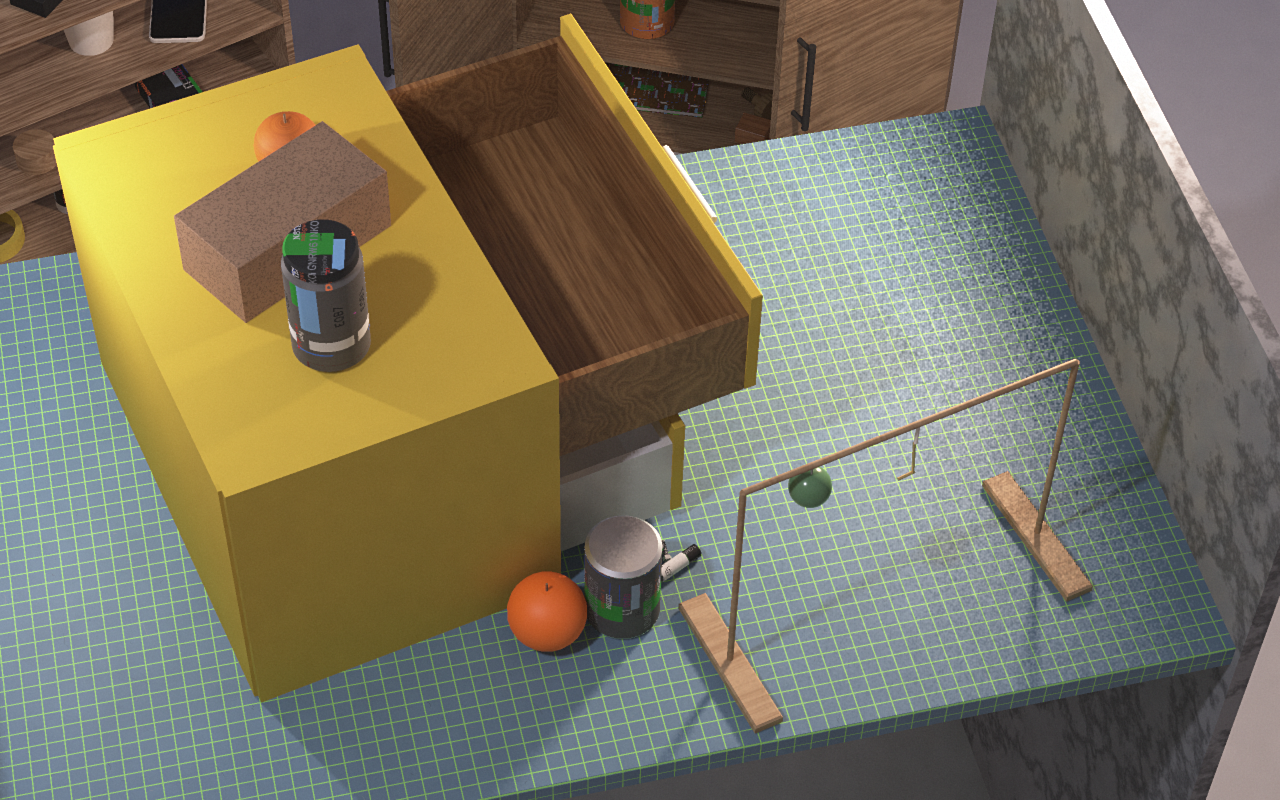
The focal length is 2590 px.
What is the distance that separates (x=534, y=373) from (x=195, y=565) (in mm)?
465

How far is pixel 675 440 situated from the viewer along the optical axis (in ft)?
8.247

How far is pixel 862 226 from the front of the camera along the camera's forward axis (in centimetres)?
287.9

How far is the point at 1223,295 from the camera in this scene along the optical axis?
240.8cm

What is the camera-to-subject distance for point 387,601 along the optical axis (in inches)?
96.20

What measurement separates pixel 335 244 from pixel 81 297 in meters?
0.659

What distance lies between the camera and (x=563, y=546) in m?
2.564

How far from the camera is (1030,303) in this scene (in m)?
2.810

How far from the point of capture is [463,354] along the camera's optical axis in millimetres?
2327

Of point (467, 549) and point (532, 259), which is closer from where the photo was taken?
point (467, 549)

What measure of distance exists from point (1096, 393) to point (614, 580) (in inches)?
23.92

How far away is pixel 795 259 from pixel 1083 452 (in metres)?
0.392

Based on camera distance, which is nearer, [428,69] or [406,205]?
[406,205]

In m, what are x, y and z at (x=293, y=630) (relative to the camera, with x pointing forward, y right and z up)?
(2.409, -0.322, -0.214)

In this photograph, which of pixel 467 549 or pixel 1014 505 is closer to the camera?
pixel 467 549

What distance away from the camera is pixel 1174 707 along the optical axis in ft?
8.956

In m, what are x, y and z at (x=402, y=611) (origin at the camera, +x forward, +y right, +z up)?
(2.467, -0.226, -0.201)
